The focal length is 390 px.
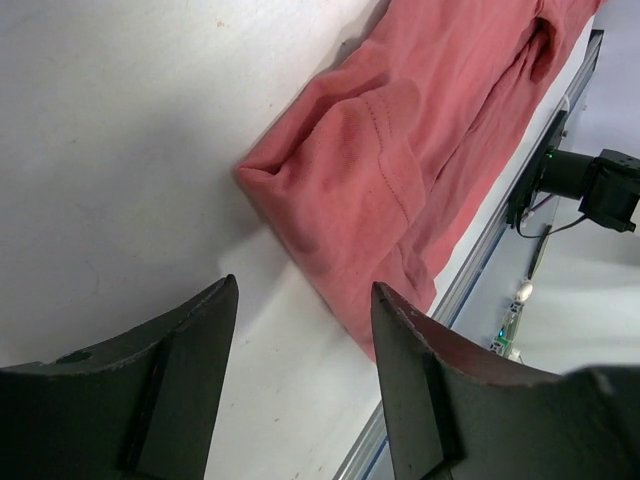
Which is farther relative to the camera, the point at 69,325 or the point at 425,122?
the point at 425,122

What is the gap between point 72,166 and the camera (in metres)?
0.102

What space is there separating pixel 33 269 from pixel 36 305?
0.036 feet

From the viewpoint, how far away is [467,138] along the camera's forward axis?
0.966 feet

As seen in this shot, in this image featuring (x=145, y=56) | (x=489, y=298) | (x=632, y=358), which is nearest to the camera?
(x=145, y=56)

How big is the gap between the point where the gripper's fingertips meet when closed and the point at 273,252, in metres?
0.035

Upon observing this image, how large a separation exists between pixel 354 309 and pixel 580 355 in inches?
65.86

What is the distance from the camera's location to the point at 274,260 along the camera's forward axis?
0.181 meters

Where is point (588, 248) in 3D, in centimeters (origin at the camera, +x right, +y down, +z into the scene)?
(79.1, 1.7, 113.5)

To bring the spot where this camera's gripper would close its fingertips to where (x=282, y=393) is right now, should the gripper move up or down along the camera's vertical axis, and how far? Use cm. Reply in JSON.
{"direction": "down", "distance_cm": 7.1}

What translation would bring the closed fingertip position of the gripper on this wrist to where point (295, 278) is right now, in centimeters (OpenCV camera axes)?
(-0.6, 0.1, 5.0)

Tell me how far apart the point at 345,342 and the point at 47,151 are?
0.218 meters

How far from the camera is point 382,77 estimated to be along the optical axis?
0.166m

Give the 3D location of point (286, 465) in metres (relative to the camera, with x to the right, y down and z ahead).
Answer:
(-0.022, 0.154, 0.269)

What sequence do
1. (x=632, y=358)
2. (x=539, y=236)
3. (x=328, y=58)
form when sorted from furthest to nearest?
1. (x=632, y=358)
2. (x=539, y=236)
3. (x=328, y=58)

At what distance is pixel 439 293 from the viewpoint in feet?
1.367

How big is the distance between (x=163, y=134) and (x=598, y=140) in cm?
92.9

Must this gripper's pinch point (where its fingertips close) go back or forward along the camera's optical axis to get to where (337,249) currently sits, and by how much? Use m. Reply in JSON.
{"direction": "forward", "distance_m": 0.026}

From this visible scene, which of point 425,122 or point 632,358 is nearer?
point 425,122

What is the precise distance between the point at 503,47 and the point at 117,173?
0.961ft

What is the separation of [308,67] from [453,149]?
0.501 feet

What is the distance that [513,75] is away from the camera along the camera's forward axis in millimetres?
330

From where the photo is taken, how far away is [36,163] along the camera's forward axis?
9.5 cm

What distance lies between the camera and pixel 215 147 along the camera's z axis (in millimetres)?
135

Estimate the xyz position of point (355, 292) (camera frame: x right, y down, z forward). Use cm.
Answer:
(1.9, 2.6, 20.1)

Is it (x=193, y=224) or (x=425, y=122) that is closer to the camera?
(x=193, y=224)

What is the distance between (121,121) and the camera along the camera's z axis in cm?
10.7
